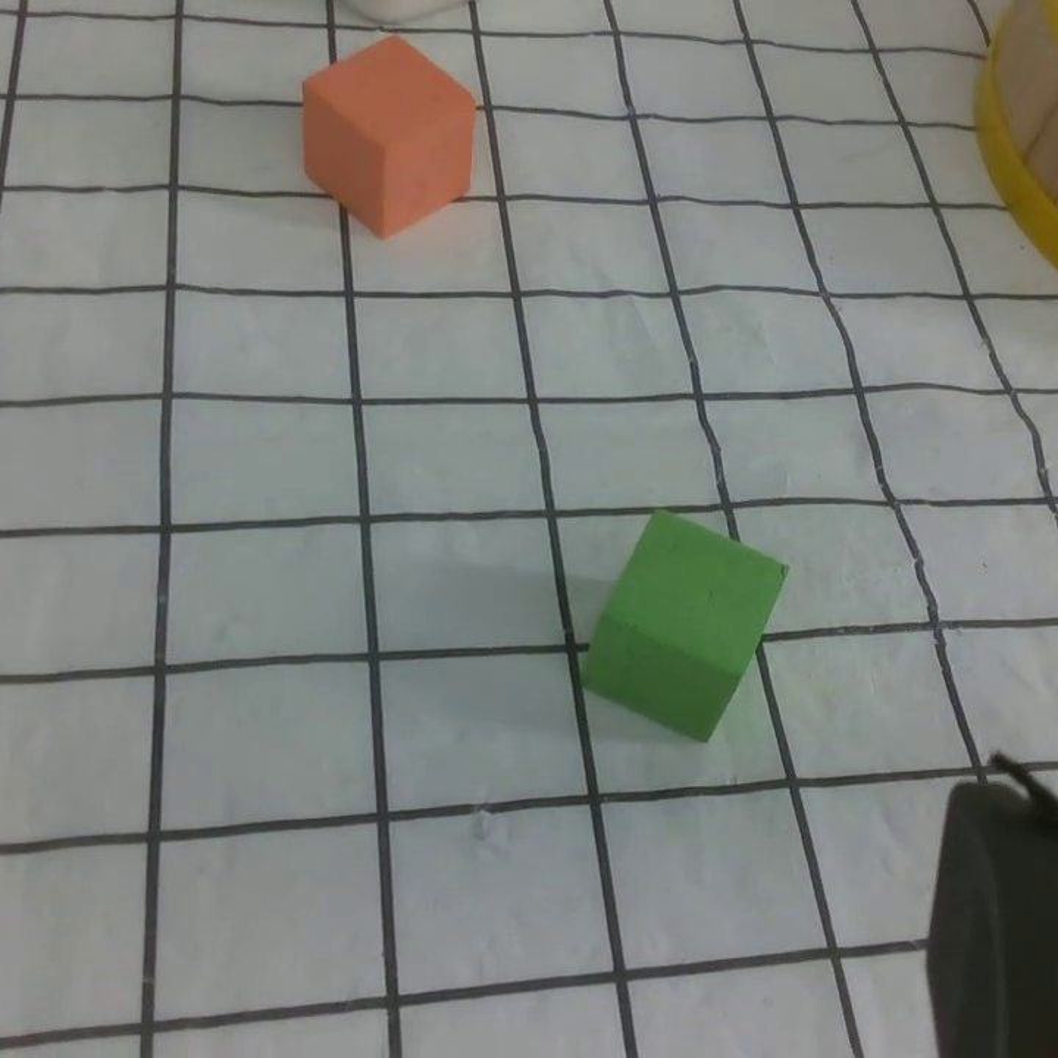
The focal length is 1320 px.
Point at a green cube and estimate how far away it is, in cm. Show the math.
Position in the image: (678, 634)
Endpoints: (640, 713), (725, 537)
Span in the image = √((725 − 640)² + (713 − 537)²) = 195 px
True span ≈ 4.7 cm
Distance = focal length × true span ÷ span in the image = 1320 × 4.7 ÷ 195 = 31.8 cm
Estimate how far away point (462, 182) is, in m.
0.409
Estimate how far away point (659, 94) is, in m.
0.453
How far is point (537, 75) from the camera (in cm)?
45.0
